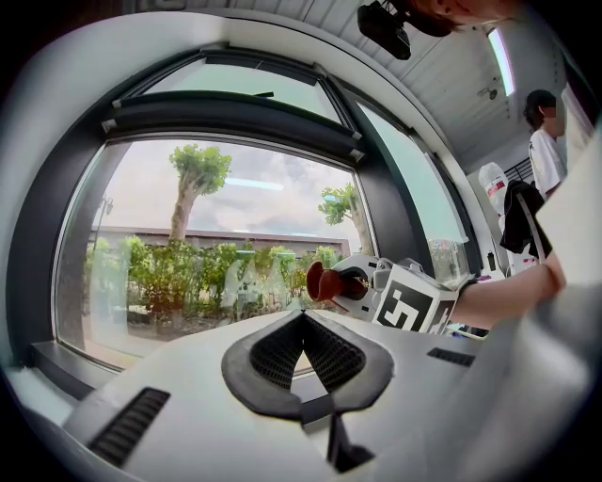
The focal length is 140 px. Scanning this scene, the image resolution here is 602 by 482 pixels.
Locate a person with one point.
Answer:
[546,152]

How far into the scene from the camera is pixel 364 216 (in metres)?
0.43

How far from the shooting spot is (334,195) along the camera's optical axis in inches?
16.72

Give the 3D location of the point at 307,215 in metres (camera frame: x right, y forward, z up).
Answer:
(0.015, 0.373, 0.064)

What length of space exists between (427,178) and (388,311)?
154.2cm

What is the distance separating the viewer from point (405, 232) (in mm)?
312

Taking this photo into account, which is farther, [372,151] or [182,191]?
[372,151]

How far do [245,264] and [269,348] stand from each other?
0.799 feet

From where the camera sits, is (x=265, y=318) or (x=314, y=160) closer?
(x=265, y=318)

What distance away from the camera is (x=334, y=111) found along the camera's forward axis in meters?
0.52

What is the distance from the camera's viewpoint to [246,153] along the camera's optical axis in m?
0.35

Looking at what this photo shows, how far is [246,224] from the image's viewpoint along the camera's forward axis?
312mm

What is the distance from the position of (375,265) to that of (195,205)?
0.38 meters

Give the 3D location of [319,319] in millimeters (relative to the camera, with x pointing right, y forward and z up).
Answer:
(12, 91, -56)

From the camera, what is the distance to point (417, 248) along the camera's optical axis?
0.29 metres

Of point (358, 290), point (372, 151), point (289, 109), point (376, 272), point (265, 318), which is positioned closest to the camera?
point (265, 318)

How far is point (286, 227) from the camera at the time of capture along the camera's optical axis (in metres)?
0.34

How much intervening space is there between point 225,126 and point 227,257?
0.35 metres
